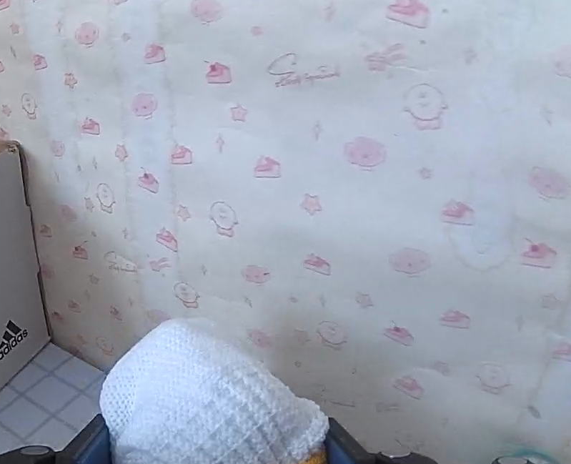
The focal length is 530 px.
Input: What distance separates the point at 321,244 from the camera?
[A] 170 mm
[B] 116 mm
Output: [A]
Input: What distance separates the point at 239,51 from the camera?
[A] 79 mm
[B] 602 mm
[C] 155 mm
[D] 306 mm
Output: [C]
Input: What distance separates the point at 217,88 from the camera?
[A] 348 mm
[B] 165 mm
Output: [B]
